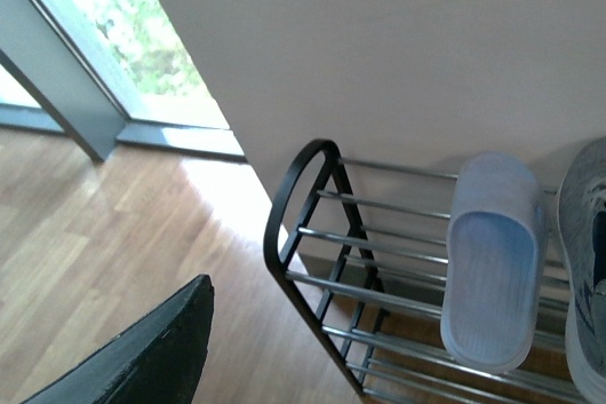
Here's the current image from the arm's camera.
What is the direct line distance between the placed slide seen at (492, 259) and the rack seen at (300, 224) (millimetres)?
They're about 221 millimetres apart.

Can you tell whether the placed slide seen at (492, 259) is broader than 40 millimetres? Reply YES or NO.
YES.

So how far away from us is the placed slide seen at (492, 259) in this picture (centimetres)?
It's roughly 45.0 centimetres from the lens.

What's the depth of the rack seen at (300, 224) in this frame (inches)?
Approximately 21.1 inches.

